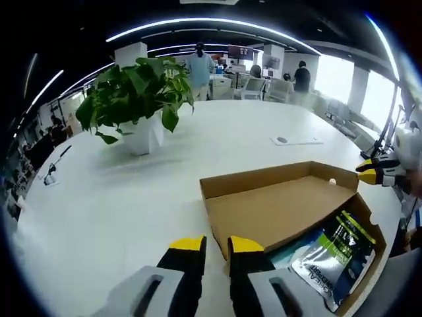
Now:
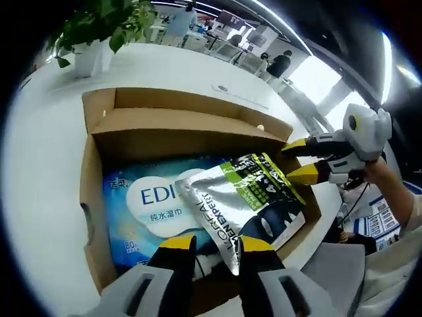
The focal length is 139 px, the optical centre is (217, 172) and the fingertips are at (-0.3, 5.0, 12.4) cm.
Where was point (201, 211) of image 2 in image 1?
[312, 279]
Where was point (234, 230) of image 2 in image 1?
[332, 283]
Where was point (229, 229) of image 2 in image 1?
[329, 284]
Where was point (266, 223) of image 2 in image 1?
[351, 271]
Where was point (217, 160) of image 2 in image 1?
[314, 234]
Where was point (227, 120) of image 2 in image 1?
[304, 184]
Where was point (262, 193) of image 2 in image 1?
[347, 249]
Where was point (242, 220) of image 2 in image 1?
[337, 275]
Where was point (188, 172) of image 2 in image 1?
[297, 252]
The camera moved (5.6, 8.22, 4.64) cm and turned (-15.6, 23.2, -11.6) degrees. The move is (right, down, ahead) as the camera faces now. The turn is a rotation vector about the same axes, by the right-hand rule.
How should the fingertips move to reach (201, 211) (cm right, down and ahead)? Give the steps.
Match in image 1: (312, 279)
Lens distortion: too large to triangulate
Depth by eye ≈ 14.0 cm
Right of the camera ≈ -1.7 cm
Down from the camera ≈ 4.1 cm
Offset = (right, down, depth) − fingertips = (-1.7, 4.1, 14.0) − (-0.3, 5.0, 12.4) = (-1.4, -0.9, 1.6) cm
If I closed now, would that point be between the fingertips? no
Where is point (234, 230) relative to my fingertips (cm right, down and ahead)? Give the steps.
Match in image 1: (332, 283)
Lens distortion: too large to triangulate
Depth by eye ≈ 13.3 cm
Right of the camera ≈ 1.7 cm
Down from the camera ≈ 5.9 cm
Offset = (right, down, depth) − fingertips = (1.7, 5.9, 13.3) − (-0.3, 5.0, 12.4) = (2.0, 0.9, 0.9) cm
If I closed now, would that point be between the fingertips? maybe
